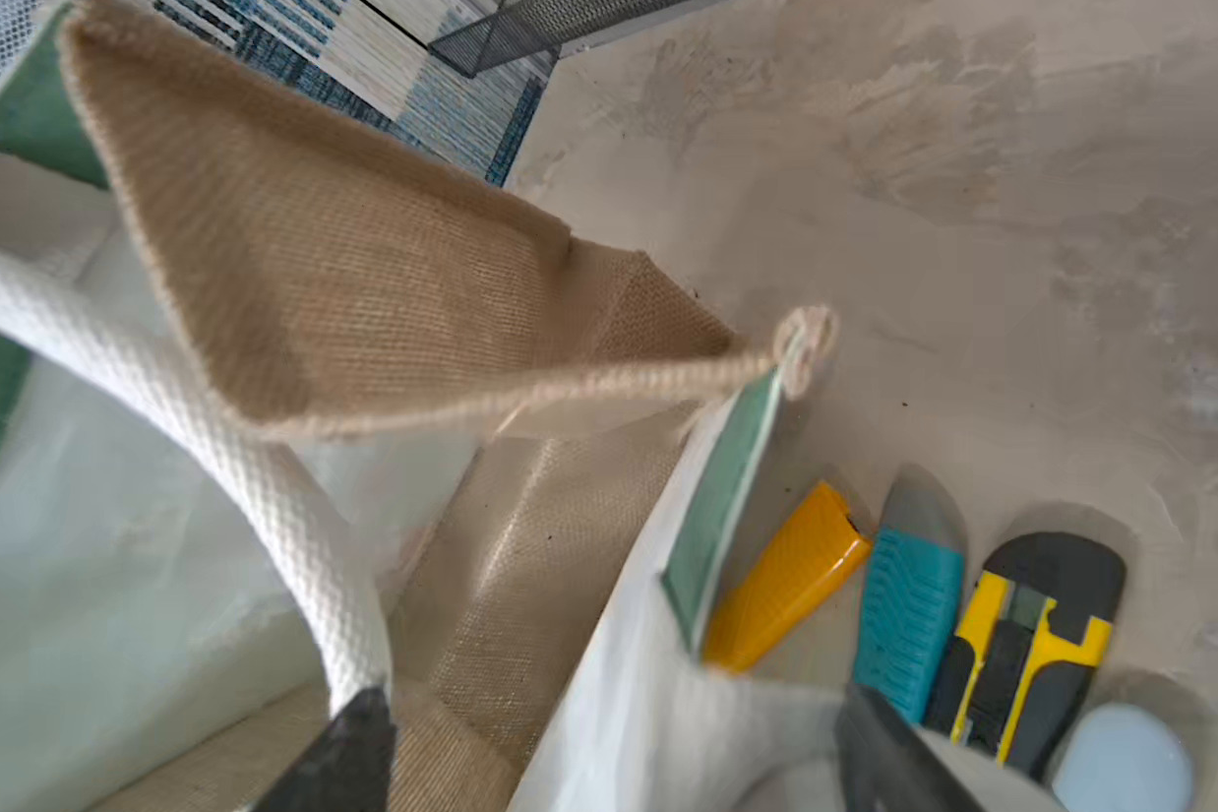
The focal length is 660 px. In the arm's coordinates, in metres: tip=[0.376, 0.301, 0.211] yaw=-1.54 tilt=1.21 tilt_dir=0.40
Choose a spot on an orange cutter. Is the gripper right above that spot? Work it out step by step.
Orange cutter: pixel (784, 580)
Going straight down, the gripper lands at: (1040, 799)
Error right in the image ≈ -0.075 m
Error up in the image ≈ 0.077 m
Image right, in the arm's axes = (cos(yaw), sin(yaw)) = (cos(-1.54), sin(-1.54)) = (0.031, -1.000)
Image up, in the arm's axes = (-sin(yaw), cos(yaw)) = (1.000, 0.031)
Move = error right × image right + error up × image up = -0.075 × (0.031, -1.000) + 0.077 × (1.000, 0.031) = (0.075, 0.077) m
Goal = tip + move = (0.376, 0.301) + (0.075, 0.077) = (0.451, 0.378) m
Distance to move = √(0.075² + 0.077²) = 0.107 m
Lined up (within 0.02 m)? 0.107 ≥ 0.02, so no
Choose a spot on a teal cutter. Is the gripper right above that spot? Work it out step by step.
Teal cutter: pixel (908, 618)
Going straight down, the gripper lands at: (1040, 799)
Error right in the image ≈ -0.024 m
Error up in the image ≈ 0.053 m
Image right, in the arm's axes = (cos(yaw), sin(yaw)) = (cos(-1.54), sin(-1.54)) = (0.031, -1.000)
Image up, in the arm's axes = (-sin(yaw), cos(yaw)) = (1.000, 0.031)
Move = error right × image right + error up × image up = -0.024 × (0.031, -1.000) + 0.053 × (1.000, 0.031) = (0.052, 0.026) m
Goal = tip + move = (0.376, 0.301) + (0.052, 0.026) = (0.428, 0.327) m
Distance to move = √(0.052² + 0.026²) = 0.058 m
Lined up (within 0.02 m)? 0.058 ≥ 0.02, so no
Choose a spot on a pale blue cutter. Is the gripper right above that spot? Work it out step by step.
Pale blue cutter: pixel (1124, 780)
Going straight down, the gripper lands at: (1040, 799)
Error right in the image ≈ 0.027 m
Error up in the image ≈ 0.002 m
Image right, in the arm's axes = (cos(yaw), sin(yaw)) = (cos(-1.54), sin(-1.54)) = (0.031, -1.000)
Image up, in the arm's axes = (-sin(yaw), cos(yaw)) = (1.000, 0.031)
Move = error right × image right + error up × image up = 0.027 × (0.031, -1.000) + 0.002 × (1.000, 0.031) = (0.003, -0.027) m
Goal = tip + move = (0.376, 0.301) + (0.003, -0.027) = (0.379, 0.274) m
Distance to move = √(0.003² + (-0.027)²) = 0.027 m
Lined up (within 0.02 m)? 0.027 ≥ 0.02, so no
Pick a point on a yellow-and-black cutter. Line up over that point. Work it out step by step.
Yellow-and-black cutter: pixel (1033, 637)
Going straight down, the gripper lands at: (1040, 799)
Error right in the image ≈ 0.015 m
Error up in the image ≈ 0.041 m
Image right, in the arm's axes = (cos(yaw), sin(yaw)) = (cos(-1.54), sin(-1.54)) = (0.031, -1.000)
Image up, in the arm's axes = (-sin(yaw), cos(yaw)) = (1.000, 0.031)
Move = error right × image right + error up × image up = 0.015 × (0.031, -1.000) + 0.041 × (1.000, 0.031) = (0.041, -0.014) m
Goal = tip + move = (0.376, 0.301) + (0.041, -0.014) = (0.417, 0.287) m
Distance to move = √(0.041² + (-0.014)²) = 0.043 m
Lined up before the move (within 0.02 m)? 0.043 ≥ 0.02, so no
